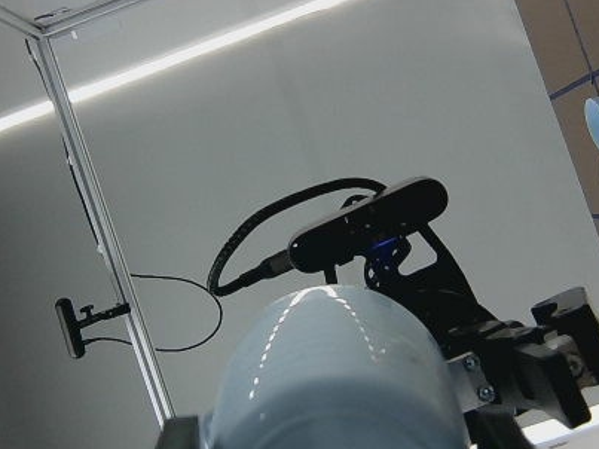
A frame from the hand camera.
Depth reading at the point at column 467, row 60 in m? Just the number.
2.50

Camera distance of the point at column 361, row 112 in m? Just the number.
2.55

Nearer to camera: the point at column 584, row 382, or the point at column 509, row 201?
point at column 584, row 382

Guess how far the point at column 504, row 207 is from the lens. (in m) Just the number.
2.52

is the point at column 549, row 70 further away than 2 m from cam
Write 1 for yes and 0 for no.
0

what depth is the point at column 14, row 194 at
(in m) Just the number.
2.66

